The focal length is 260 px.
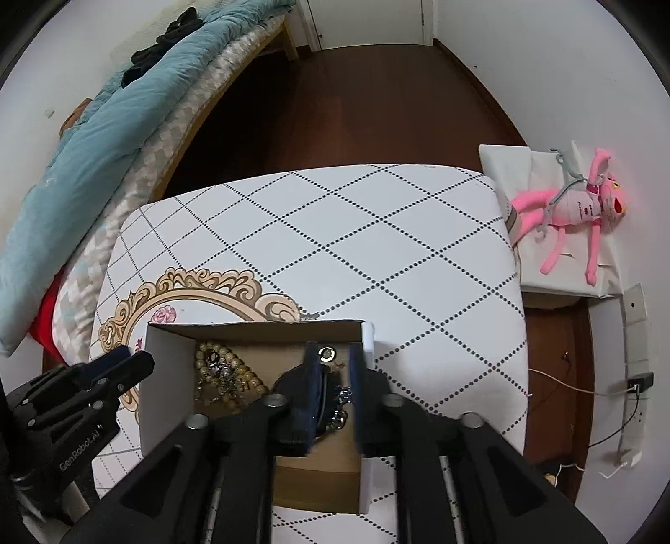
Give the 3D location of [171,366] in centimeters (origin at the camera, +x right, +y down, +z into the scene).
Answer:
(-14.6, 7.4, 19.4)

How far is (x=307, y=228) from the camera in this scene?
0.257 m

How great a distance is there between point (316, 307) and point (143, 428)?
0.618 ft

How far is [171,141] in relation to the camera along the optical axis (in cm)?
45.8

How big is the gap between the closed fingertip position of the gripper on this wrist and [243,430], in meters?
0.070

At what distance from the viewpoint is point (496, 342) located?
0.610 feet

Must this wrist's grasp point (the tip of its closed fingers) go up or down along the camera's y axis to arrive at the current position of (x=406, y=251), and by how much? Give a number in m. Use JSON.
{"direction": "up", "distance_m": 0.067}

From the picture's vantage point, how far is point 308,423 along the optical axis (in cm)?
7.2

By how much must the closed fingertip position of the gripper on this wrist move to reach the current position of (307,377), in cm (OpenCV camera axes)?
(-1.0, -0.2, -3.6)

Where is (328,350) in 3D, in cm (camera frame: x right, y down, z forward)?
(-0.3, 5.5, 21.0)

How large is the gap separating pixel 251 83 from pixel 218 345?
1.833 meters

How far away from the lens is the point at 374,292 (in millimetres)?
222

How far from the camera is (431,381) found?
0.188 m

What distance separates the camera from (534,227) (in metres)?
0.448

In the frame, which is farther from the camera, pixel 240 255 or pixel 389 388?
pixel 240 255

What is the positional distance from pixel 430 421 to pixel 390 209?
0.216 m

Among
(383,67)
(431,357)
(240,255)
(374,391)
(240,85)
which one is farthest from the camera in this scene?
(240,85)

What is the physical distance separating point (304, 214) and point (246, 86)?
5.653 ft

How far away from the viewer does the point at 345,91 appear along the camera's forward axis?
106.0cm

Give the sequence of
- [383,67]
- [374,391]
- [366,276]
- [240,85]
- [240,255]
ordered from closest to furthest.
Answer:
[374,391]
[366,276]
[240,255]
[383,67]
[240,85]

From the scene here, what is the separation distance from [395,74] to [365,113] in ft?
1.617

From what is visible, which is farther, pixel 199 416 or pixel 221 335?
pixel 221 335

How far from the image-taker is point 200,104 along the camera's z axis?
526mm

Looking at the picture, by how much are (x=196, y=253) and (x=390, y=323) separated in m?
0.231

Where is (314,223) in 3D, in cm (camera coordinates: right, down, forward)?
(-1.9, -6.2, 25.7)

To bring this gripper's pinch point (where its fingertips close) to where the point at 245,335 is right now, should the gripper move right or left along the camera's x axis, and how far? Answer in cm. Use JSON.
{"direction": "left", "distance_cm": 7.0}

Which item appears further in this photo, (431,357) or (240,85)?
(240,85)
